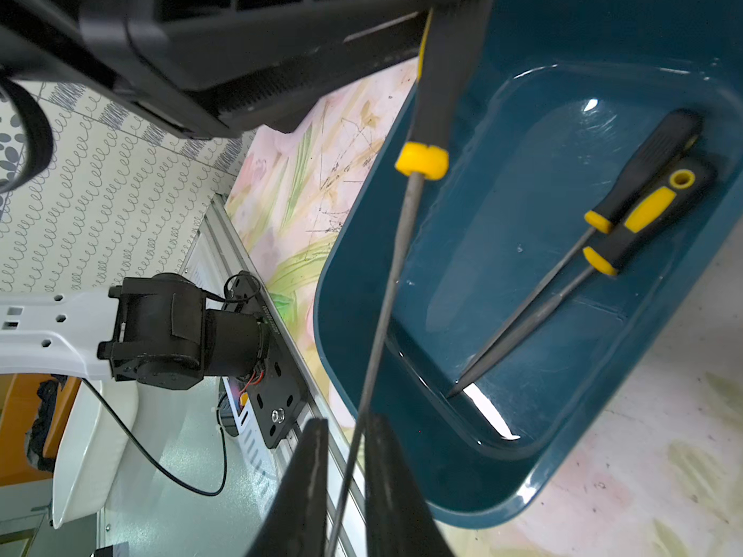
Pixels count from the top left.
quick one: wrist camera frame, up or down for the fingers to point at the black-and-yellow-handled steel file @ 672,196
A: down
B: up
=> B
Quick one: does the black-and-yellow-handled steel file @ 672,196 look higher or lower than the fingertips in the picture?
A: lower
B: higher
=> B
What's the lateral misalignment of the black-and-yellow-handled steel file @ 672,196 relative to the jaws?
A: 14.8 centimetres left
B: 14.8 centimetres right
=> B
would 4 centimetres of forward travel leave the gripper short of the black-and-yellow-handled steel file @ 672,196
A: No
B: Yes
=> B
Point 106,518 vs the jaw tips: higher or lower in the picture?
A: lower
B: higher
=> A
